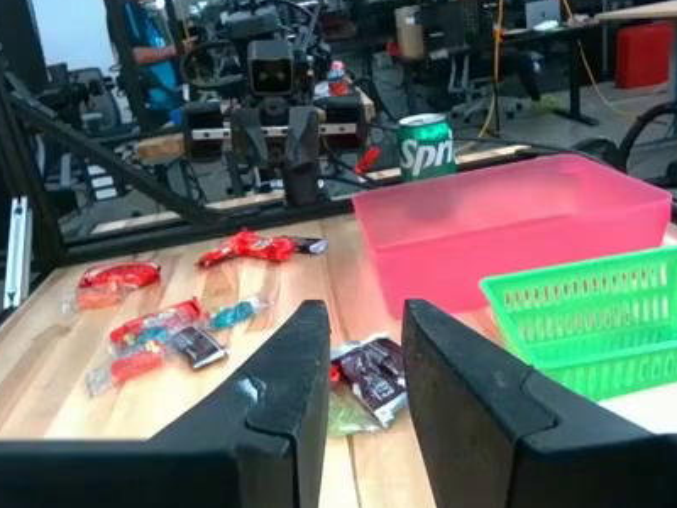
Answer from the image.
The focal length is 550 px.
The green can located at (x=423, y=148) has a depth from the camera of 0.629 m.
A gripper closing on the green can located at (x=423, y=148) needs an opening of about 0.062 m.
